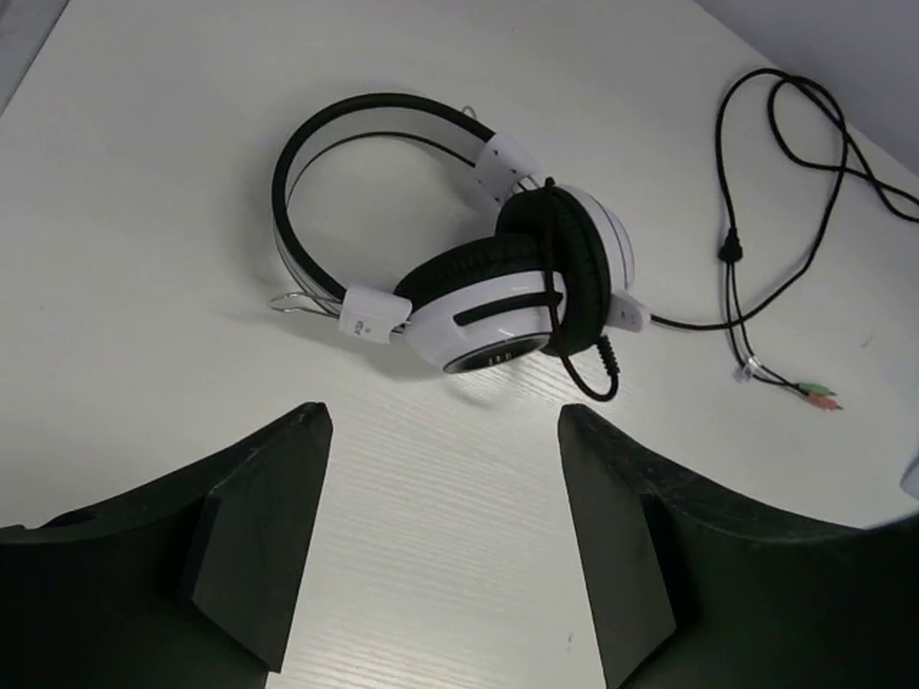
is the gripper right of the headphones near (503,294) No
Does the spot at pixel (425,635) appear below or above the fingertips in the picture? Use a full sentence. In the picture, the spot at pixel (425,635) is below the fingertips.
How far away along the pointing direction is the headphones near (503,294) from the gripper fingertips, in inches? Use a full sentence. The headphones near (503,294) lies ahead of the gripper tips, along the gripper axis, by 4.6 inches.
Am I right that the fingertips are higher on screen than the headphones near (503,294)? No.
